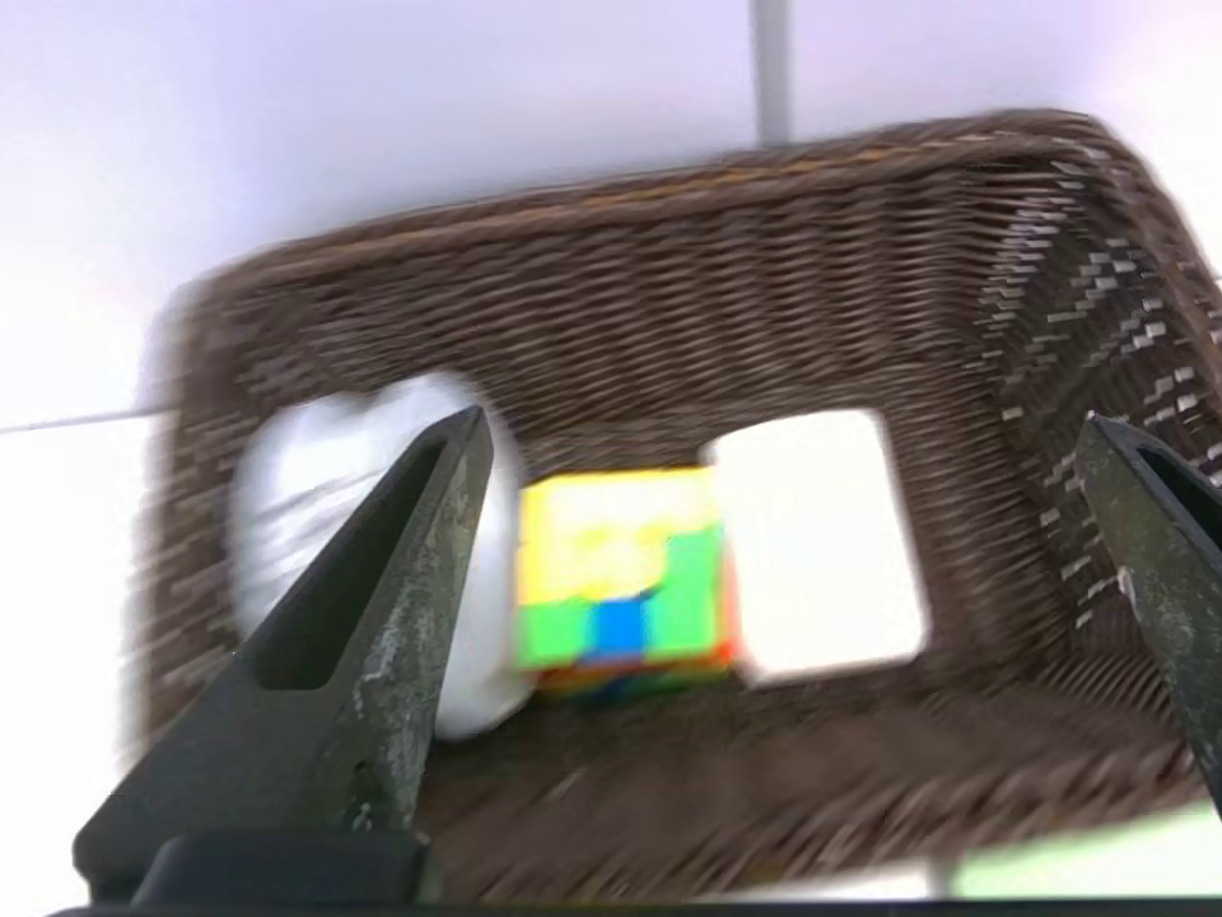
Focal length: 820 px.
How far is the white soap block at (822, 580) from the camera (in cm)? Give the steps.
Actual span ≈ 9.7 cm
Endpoints: (797, 417), (837, 670)
Span in the image = √((837 − 797)² + (670 − 417)²) = 256 px
Depth = focal length × actual span ÷ span in the image = 820 × 9.7 ÷ 256 = 31.1 cm
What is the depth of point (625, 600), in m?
0.23
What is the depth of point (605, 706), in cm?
28.3
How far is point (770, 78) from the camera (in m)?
0.23
